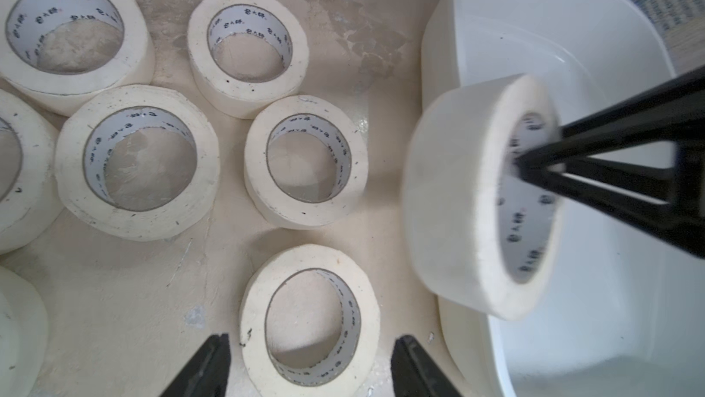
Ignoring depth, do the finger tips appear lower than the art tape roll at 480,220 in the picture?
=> yes
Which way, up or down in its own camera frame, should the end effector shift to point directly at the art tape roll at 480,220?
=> up
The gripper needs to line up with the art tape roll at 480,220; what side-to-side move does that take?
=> right by 6.9cm
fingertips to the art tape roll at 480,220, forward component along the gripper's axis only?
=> 3.9cm
